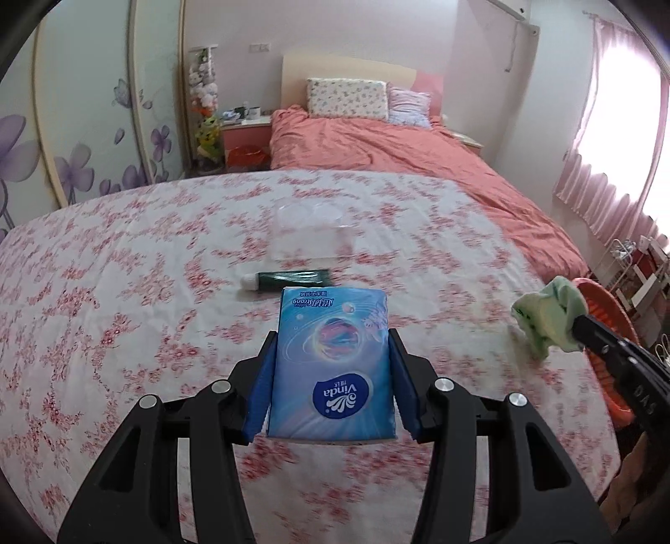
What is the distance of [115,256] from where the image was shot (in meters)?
0.230

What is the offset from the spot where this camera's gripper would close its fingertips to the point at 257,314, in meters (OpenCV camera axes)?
(-0.062, -0.001, 0.074)

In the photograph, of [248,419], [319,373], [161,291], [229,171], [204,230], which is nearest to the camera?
[248,419]

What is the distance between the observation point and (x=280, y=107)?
1.861 m

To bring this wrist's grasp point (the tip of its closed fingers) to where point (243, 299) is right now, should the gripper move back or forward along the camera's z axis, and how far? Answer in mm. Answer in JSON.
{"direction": "forward", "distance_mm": 82}

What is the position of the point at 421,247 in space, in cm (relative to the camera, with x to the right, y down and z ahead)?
(10.2, -3.0, 29.0)

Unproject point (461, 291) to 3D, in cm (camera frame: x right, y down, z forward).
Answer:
(13.2, 1.9, 24.4)

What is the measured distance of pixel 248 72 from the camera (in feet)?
5.216

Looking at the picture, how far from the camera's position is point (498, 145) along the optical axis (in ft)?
7.950

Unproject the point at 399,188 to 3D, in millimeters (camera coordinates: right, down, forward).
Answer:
(106, -135, 392)

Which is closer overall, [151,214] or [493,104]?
[151,214]

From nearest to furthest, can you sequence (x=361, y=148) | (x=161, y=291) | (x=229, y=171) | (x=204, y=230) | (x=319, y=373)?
(x=319, y=373) → (x=161, y=291) → (x=204, y=230) → (x=361, y=148) → (x=229, y=171)

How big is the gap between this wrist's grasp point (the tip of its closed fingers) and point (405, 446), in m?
0.094

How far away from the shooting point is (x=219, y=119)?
1.685 m

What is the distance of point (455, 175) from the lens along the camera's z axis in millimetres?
1201

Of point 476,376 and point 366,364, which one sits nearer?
point 366,364

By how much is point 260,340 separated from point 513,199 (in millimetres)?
1449

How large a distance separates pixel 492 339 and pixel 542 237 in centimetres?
103.7

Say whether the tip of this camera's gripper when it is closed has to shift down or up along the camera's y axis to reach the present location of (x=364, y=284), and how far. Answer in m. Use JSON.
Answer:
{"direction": "up", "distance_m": 0.024}

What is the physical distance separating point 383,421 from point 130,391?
7.26 inches

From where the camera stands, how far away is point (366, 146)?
133.3cm

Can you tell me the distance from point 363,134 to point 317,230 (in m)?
1.471

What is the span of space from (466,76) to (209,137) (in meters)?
2.558

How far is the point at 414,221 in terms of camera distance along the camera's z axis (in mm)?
326

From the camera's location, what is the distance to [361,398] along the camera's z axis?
9.0 cm

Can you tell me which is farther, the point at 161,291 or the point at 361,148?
the point at 361,148

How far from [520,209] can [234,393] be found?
1.412 m
